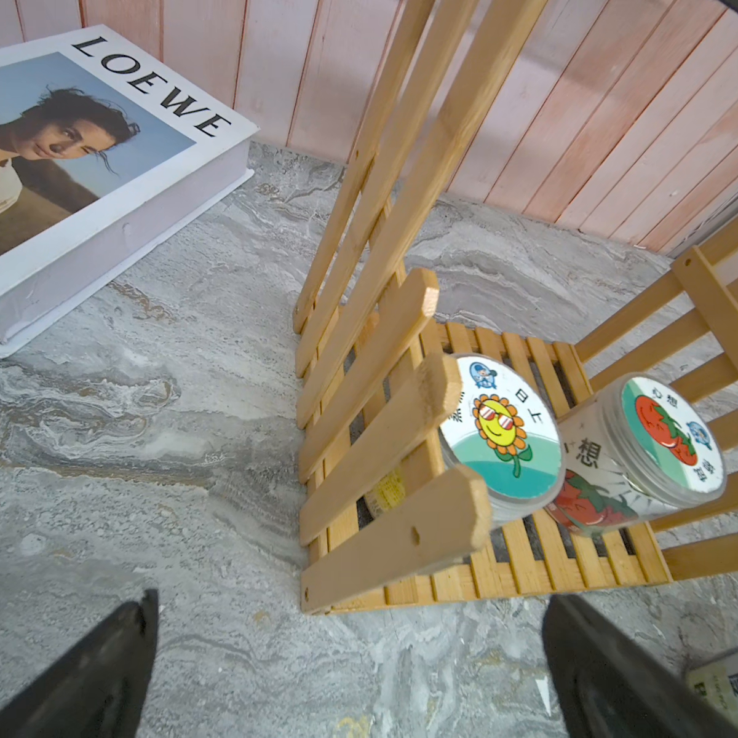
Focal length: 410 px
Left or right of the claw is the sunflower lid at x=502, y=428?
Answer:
Right, as far as I can tell.
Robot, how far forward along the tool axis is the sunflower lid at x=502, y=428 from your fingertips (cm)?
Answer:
Still 11 centimeters.
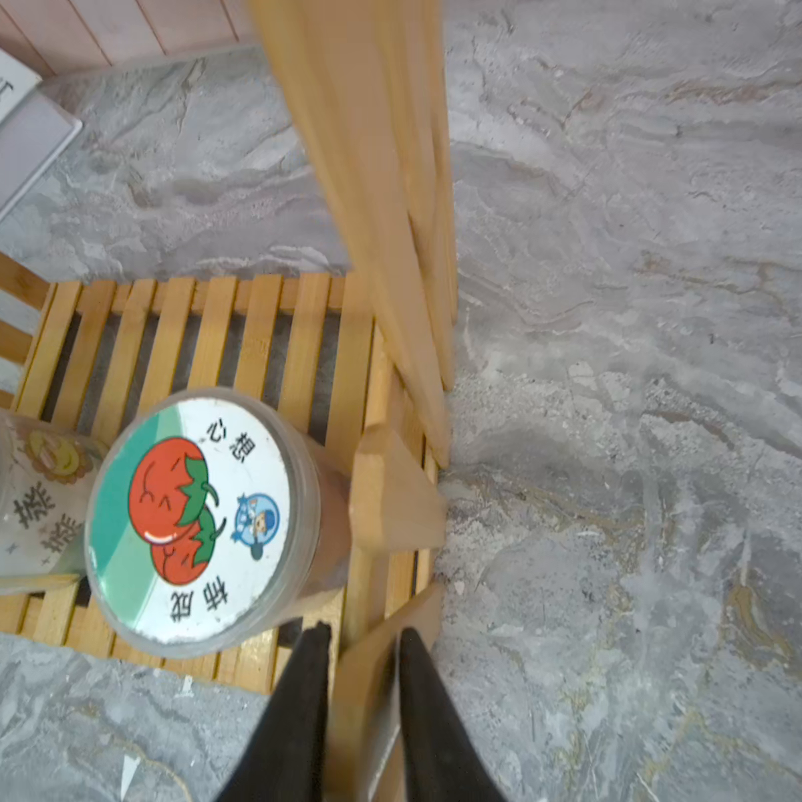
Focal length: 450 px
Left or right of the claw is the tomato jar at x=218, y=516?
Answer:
Left, as far as I can tell.
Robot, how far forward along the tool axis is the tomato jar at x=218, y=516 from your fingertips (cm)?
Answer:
Still 5 centimeters.
